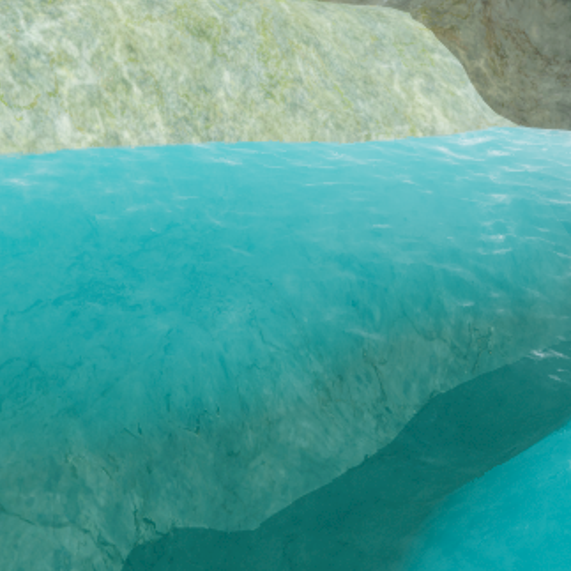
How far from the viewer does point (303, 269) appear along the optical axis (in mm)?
15556

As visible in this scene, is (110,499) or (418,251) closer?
(110,499)

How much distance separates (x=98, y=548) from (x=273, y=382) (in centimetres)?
512

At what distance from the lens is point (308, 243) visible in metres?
16.2

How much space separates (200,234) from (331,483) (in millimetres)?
7407

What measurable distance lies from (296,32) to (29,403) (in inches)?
551

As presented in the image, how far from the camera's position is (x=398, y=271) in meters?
16.7

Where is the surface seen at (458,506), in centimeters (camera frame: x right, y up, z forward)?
(315, -403, 955)

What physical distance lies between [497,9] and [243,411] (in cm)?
2125

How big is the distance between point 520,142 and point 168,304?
51.4 ft

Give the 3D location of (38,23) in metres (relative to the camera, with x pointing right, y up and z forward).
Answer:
(-6.18, 6.60, 16.79)

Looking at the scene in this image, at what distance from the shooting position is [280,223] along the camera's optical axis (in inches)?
650

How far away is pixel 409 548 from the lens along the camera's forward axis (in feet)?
32.0

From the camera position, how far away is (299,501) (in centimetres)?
1307

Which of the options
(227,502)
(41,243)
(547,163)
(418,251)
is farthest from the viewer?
(547,163)

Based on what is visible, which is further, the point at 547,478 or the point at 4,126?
the point at 4,126

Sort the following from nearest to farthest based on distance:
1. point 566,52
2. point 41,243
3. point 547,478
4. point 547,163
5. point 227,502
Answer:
point 547,478 < point 227,502 < point 41,243 < point 547,163 < point 566,52

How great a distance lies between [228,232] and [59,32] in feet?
22.1

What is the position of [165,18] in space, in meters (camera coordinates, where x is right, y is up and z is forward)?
(-3.26, 7.55, 18.15)

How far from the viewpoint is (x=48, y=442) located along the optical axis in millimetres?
12341

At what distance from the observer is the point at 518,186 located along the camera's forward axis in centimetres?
2054

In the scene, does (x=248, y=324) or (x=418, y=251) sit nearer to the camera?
(x=248, y=324)

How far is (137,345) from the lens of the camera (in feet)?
42.5
